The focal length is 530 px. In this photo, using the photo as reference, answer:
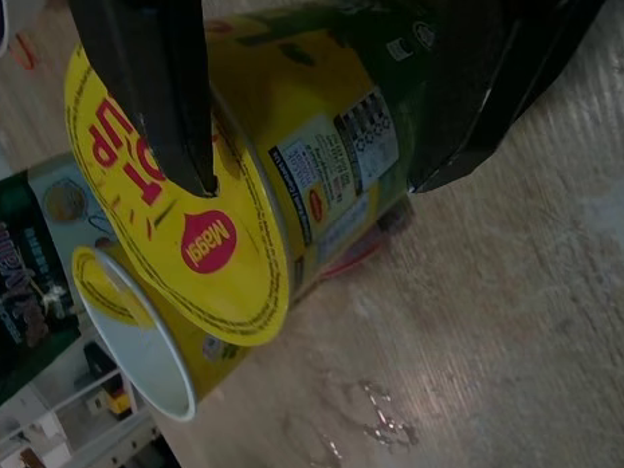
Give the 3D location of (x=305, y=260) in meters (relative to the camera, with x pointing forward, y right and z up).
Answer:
(0.122, -0.002, -0.006)

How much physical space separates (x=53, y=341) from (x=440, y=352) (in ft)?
0.824

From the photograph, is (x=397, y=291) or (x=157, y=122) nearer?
(x=157, y=122)

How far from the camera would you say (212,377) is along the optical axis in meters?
0.223

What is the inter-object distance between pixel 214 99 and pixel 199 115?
1.2 centimetres

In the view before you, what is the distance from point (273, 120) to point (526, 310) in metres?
0.127

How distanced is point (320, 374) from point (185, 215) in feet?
0.678

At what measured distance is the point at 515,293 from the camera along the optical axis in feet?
0.623

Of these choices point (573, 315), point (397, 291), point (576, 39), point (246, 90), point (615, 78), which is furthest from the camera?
point (397, 291)

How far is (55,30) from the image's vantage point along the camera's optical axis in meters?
0.330

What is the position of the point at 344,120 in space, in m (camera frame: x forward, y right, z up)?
(0.122, 0.007, 0.026)

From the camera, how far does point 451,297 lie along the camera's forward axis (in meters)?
0.212

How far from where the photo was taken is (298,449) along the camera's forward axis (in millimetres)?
389

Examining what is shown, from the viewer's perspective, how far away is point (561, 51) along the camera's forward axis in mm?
75

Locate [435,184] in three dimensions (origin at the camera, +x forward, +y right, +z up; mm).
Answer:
(121, 27, 11)

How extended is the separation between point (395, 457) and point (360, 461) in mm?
39

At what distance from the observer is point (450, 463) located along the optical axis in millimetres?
265

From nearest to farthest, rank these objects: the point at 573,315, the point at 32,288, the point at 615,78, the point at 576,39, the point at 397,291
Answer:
1. the point at 576,39
2. the point at 615,78
3. the point at 573,315
4. the point at 397,291
5. the point at 32,288

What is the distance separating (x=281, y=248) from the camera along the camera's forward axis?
11.4 centimetres

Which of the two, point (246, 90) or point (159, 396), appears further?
point (159, 396)

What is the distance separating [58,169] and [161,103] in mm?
258

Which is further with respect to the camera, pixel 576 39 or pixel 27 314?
pixel 27 314

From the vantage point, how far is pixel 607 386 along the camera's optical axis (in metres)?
0.183
